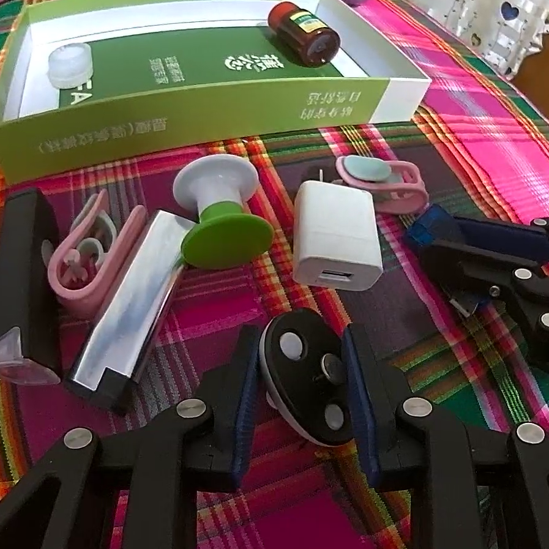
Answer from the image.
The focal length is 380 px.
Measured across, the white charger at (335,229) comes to 33 mm.
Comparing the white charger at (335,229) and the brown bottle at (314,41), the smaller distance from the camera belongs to the white charger.
